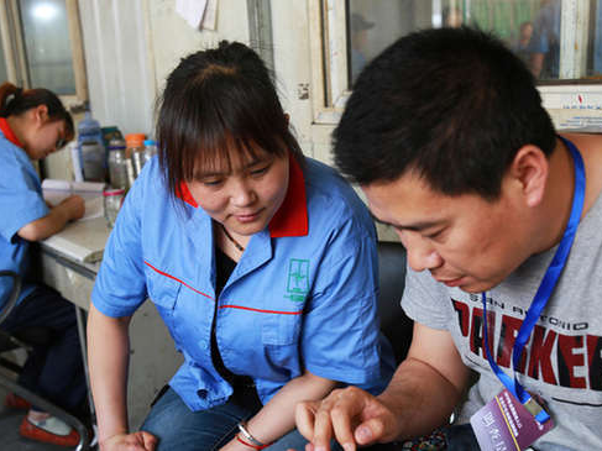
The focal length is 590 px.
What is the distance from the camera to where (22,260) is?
82.7 inches

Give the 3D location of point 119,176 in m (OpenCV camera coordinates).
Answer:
(-0.82, -0.22, 2.65)

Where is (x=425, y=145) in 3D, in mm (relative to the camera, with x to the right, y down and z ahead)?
(137, -88, 649)

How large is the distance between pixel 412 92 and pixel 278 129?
43 centimetres

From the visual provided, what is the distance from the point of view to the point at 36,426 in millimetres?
2284

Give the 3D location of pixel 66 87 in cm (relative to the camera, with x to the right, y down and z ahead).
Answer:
(-135, -80, 337)

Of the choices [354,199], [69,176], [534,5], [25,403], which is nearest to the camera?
[354,199]

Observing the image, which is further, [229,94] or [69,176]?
[69,176]

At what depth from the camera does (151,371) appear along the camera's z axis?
186 centimetres

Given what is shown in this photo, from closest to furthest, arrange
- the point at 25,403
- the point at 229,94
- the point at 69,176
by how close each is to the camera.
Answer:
the point at 229,94, the point at 25,403, the point at 69,176

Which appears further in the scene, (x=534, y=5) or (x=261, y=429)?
(x=534, y=5)

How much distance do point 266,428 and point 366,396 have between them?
32cm

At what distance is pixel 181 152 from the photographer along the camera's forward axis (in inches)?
39.8

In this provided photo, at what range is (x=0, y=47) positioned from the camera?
3799mm

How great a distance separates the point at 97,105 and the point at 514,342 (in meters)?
2.78

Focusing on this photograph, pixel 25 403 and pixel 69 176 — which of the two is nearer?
pixel 25 403

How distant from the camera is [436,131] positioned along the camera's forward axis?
0.64 metres

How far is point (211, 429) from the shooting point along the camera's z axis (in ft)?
4.06

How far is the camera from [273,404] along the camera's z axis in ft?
3.87

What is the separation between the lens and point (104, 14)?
2804 mm

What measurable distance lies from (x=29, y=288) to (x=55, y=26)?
179 cm

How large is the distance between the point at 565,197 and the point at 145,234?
2.70 feet

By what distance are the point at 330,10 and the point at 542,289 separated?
132 centimetres
